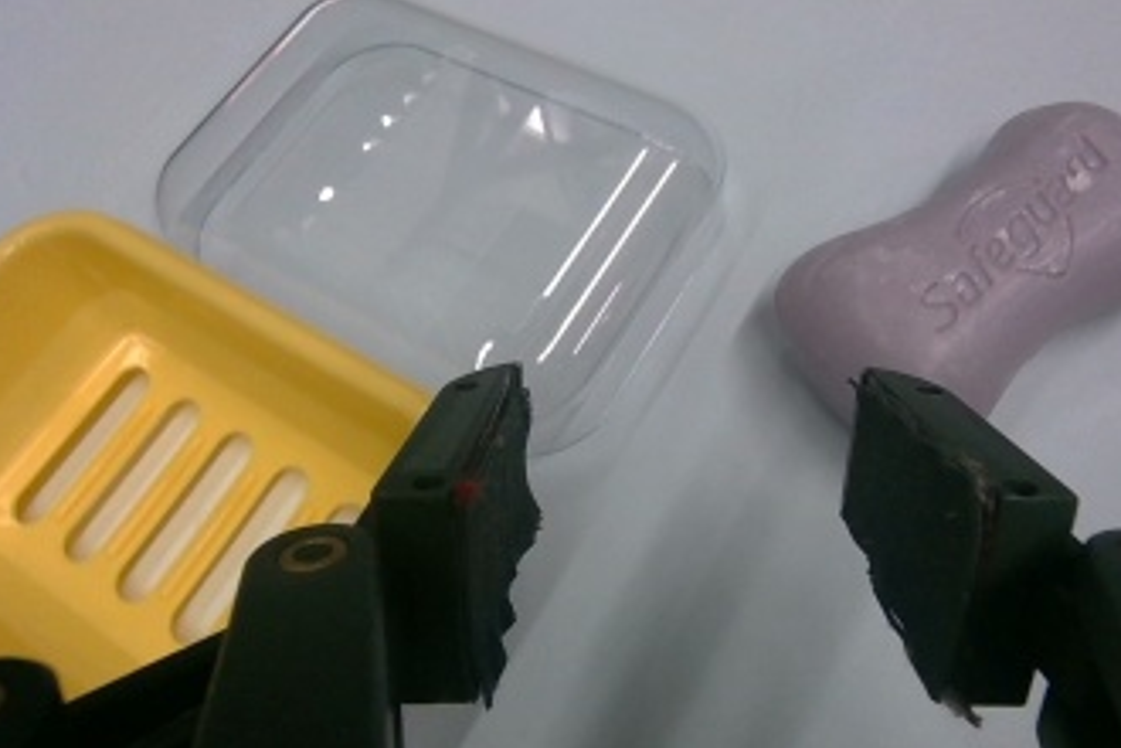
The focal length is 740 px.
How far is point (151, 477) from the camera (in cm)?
17.1
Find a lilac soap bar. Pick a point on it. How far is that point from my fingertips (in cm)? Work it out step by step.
Where the fingertips would meet: at (684, 450), depth ≈ 11.4 cm
Lilac soap bar: at (1064, 229), depth ≈ 14.5 cm
Forward = object depth - fingertip depth = 14.5 - 11.4 = 3.1 cm
Right of the fingertips ≈ 7.8 cm
Down from the fingertips ≈ -4.1 cm
Distance = sqrt(forward^2 + right^2 + down^2) = sqrt(3.1^2 + 7.8^2 + (-4.1)^2) = 9.3 cm
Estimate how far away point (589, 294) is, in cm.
18.6
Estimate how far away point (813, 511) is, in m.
0.16
